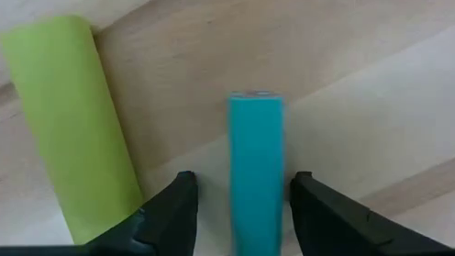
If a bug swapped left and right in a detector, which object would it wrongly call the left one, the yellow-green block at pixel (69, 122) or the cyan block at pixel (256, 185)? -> The cyan block
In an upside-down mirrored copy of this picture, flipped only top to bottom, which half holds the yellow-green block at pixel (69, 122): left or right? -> Left
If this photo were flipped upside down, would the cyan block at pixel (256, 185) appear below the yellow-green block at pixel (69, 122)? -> No
